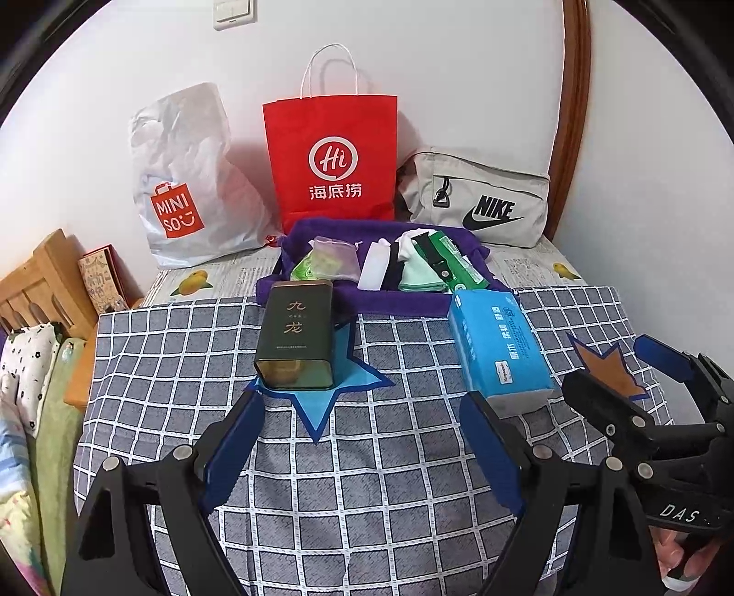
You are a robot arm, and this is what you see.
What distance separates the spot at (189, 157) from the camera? about 32.1 cm
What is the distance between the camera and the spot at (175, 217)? about 37.4 cm
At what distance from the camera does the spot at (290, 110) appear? about 36.3 cm
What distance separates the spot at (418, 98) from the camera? about 46.1 cm
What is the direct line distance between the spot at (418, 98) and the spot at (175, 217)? about 53.5 cm
